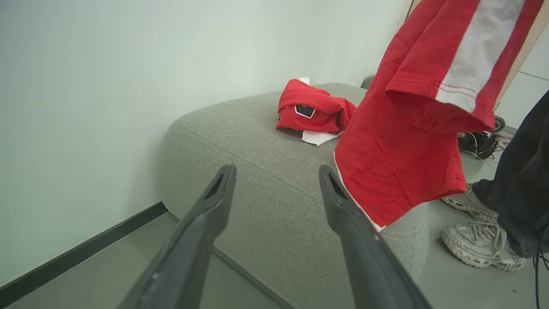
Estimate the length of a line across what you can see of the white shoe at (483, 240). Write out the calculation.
True size ~ 14.7 cm
Opposite edges: (480, 267), (486, 221)
Size in pixels = sqrt((486 - 480)**2 + (267 - 221)**2) = 46 px
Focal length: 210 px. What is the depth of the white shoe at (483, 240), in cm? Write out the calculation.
Distance = focal length * true size / size in pixels = 210 * 14.7 / 46 = 67.1 cm
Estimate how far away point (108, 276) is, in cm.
44.0
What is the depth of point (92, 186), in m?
0.421
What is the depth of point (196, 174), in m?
0.404
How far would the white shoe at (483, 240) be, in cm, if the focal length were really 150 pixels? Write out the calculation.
Distance = focal length * true size / size in pixels = 150 * 14.7 / 46 = 47.9 cm
